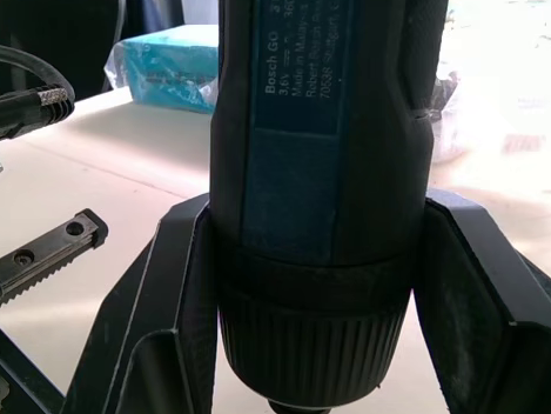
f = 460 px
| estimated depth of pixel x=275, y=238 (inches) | 2.9 |
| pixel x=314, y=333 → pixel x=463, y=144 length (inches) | 16.6 |
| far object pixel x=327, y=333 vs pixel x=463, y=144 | pixel x=463, y=144 |
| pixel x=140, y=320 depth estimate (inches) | 2.4 |
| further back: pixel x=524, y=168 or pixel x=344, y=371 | pixel x=524, y=168 |
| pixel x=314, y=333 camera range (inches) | 3.1 |
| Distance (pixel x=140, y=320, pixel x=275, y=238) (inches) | 0.9 |
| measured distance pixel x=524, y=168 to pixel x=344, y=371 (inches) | 15.8 |
